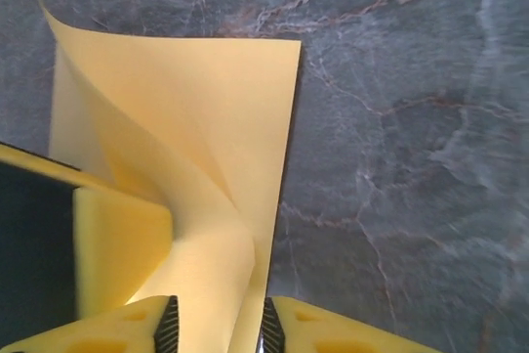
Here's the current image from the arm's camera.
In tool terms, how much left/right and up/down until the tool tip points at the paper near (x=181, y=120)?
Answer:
Left: 0.5 in, up: 1.3 in.
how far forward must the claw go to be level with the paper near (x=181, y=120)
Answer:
Approximately 1.7 in.
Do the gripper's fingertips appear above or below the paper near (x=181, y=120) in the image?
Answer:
Below.
